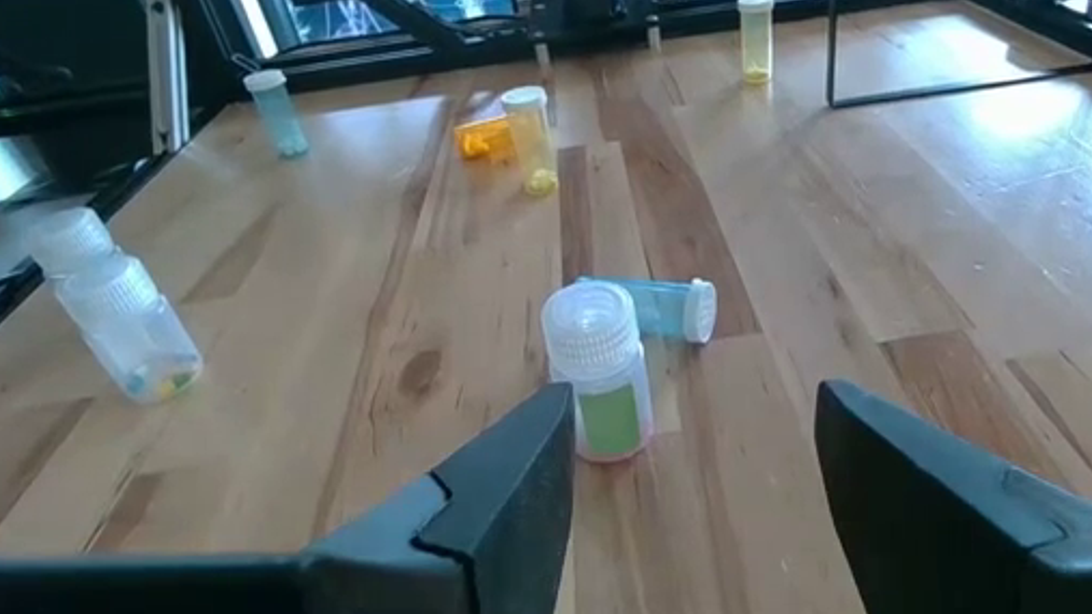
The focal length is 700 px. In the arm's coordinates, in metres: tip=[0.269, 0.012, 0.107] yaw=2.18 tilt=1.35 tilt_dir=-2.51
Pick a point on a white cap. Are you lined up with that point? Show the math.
White cap: pixel (70, 238)
Going straight down, the gripper lands: below the picture
Error right in the picture ≈ -0.291 m
Error up in the picture ≈ 0.209 m
Picture right, in the arm's axes = (cos(yaw), sin(yaw)) = (cos(2.18), sin(2.18)) = (-0.572, 0.820)
Picture up, in the arm's axes = (-sin(yaw), cos(yaw)) = (-0.820, -0.572)
Move = error right × picture right + error up × picture up = -0.291 × (-0.572, 0.820) + 0.209 × (-0.820, -0.572) = (-0.005, -0.358) m
Target = tip + move = (0.269, 0.012) + (-0.005, -0.358) = (0.264, -0.346) m
Length of the move = √((-0.005)² + (-0.358)²) = 0.358 m
Lined up (within 0.02 m)? 0.358 ≥ 0.02, so no
